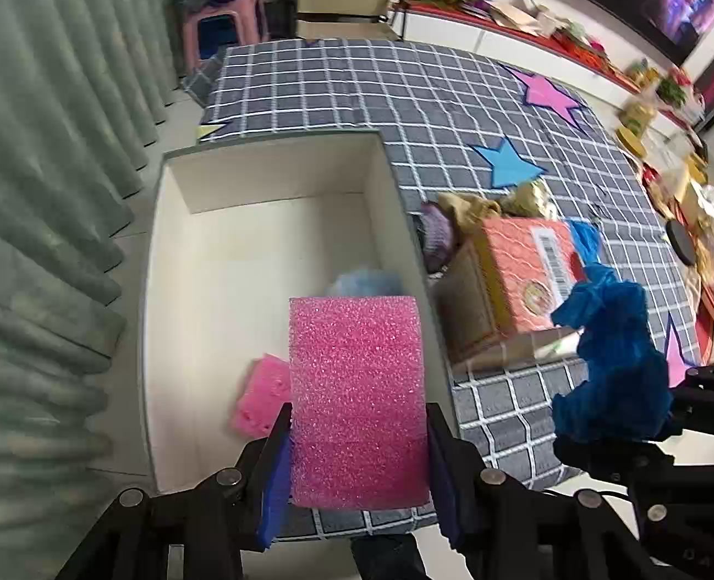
**Question:** For this image, is the smaller pink sponge near (x=261, y=396) less than 20 centimeters away from the camera? Return JSON.
**Answer:** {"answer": false}

**Question:** For this image, is pixel (x=153, y=250) less than 50 centimeters away from the camera? Return JSON.
**Answer:** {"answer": true}

**Question:** For this image, is the white box near (x=170, y=294) less than 10 centimeters away from the camera? Return JSON.
**Answer:** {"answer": false}

**Question:** For this image, is pixel (x=336, y=220) less than 20 centimeters away from the camera? Return JSON.
**Answer:** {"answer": false}

**Question:** For this image, is pixel (x=403, y=273) less than 20 centimeters away from the camera? Return JSON.
**Answer:** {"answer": false}

**Question:** For this image, is pixel (x=188, y=459) less than 43 centimeters away from the camera? Return JSON.
**Answer:** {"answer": true}

